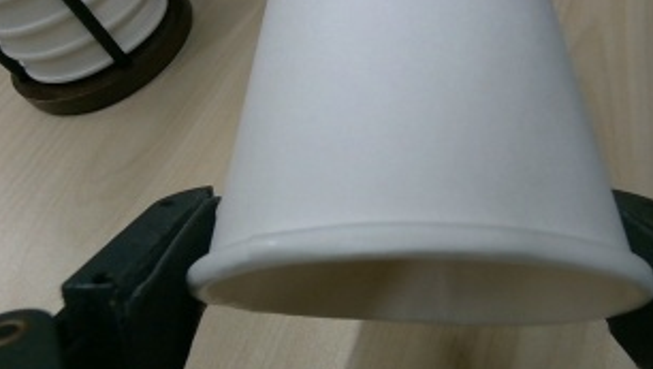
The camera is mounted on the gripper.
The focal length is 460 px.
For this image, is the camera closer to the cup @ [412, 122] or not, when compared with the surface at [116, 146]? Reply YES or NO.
YES

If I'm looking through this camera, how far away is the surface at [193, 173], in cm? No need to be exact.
That's 21cm.

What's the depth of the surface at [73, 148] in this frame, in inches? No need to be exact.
Estimated at 10in.

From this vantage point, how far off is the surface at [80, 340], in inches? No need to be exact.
It's roughly 3in from the lens.

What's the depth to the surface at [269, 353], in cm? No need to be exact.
It's 16cm away.

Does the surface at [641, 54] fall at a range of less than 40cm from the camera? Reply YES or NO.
YES

